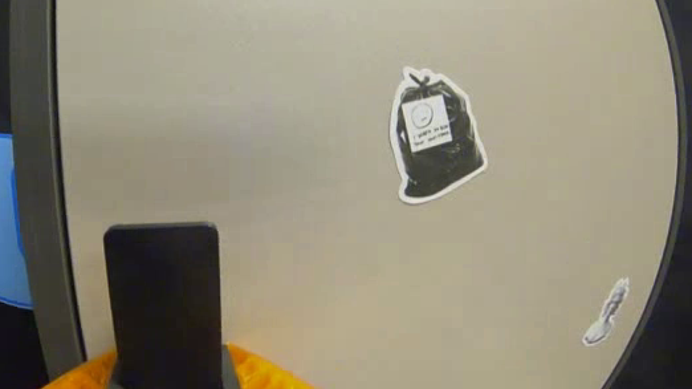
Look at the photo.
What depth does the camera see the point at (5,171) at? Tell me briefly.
Relative to the camera, the point at (5,171) sits at a depth of 44.5 cm.
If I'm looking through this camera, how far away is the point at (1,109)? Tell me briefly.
In camera coordinates, the point at (1,109) has a depth of 45.9 cm.
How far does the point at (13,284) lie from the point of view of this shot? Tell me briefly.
Looking through the camera, the point at (13,284) is about 47.1 cm away.
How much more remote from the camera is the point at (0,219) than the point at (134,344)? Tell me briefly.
With the point at (134,344) set to zero depth, the point at (0,219) sits at 34.5 cm.
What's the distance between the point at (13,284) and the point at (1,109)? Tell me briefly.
The estimated distance from the point at (1,109) to the point at (13,284) is 30.1 cm.
